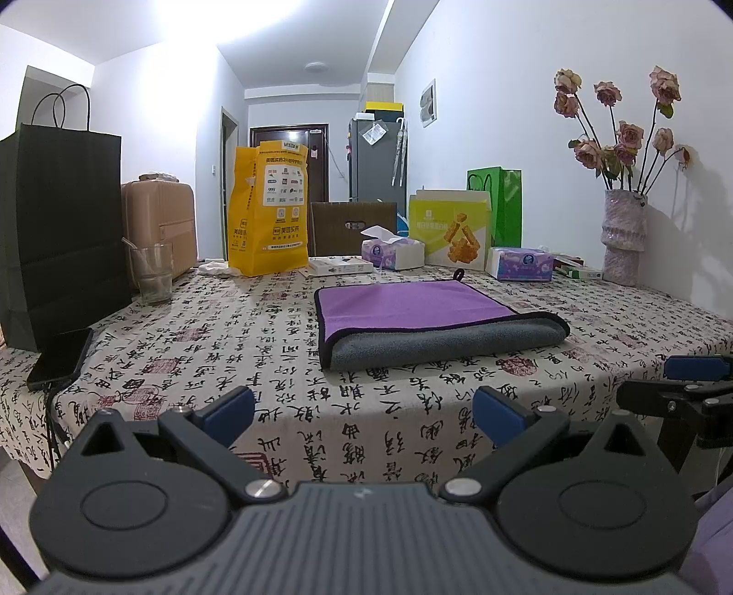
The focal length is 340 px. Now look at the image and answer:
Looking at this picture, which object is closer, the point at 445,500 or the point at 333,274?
the point at 445,500

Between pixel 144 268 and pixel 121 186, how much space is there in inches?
8.11

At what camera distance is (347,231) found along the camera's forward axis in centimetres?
155.7

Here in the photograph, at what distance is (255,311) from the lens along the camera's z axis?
0.506 meters

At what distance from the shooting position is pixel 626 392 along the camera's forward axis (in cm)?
14.0

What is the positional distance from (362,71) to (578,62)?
3.717 metres

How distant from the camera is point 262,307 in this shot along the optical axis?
0.526 meters

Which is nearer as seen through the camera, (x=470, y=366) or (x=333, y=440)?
(x=333, y=440)

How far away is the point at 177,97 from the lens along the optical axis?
236.7cm

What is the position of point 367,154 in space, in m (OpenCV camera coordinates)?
(0.033, -1.529, 3.241)

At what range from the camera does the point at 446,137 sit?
7.080ft

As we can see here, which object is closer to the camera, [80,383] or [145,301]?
[80,383]

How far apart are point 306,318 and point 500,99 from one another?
1548 millimetres

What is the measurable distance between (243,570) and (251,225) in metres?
0.761

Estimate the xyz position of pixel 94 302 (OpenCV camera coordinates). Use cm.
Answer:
(-44.7, -0.5, 43.8)

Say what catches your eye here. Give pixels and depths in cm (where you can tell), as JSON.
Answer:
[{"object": "black paper bag", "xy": [59, 228]}, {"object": "yellow bag", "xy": [267, 208], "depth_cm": 71.5}, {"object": "folded towel", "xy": [412, 304], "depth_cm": 52.5}, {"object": "calligraphy-print tablecloth", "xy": [238, 347], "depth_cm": 37.6}]

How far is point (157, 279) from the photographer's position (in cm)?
54.0

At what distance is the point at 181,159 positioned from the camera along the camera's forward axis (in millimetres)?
2540
